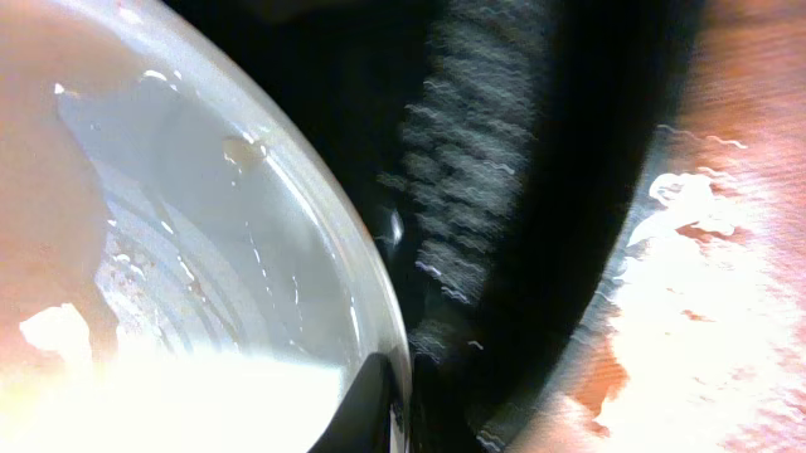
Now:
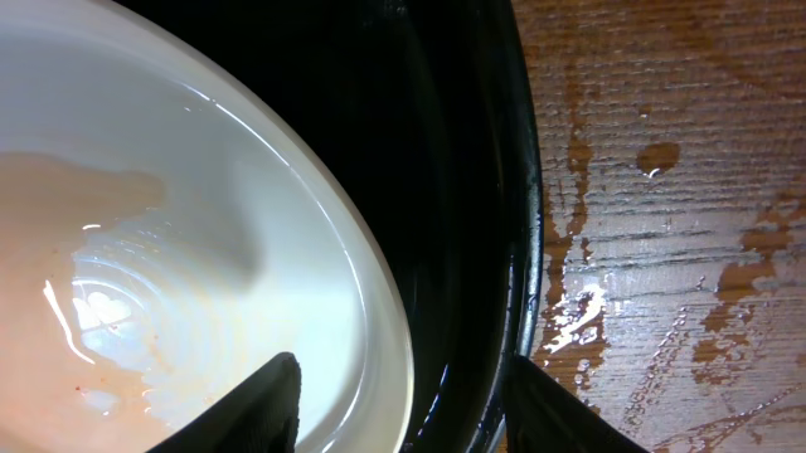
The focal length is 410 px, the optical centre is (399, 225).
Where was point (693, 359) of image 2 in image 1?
out of view
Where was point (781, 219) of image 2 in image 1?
out of view
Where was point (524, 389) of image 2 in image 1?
on the gripper
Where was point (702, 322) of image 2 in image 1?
out of view
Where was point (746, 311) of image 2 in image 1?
out of view
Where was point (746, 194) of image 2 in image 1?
out of view
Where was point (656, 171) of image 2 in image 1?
out of view
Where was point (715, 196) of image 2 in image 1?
out of view
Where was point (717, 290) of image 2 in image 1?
out of view
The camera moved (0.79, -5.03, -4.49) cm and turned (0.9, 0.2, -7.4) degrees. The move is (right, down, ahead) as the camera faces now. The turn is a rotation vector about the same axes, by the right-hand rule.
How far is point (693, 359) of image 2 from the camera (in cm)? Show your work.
In image 1: out of view, so can't triangulate
Depth ≈ 13.2 cm
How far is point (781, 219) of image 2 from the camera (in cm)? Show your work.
In image 1: out of view, so can't triangulate
Depth ≈ 11.2 cm
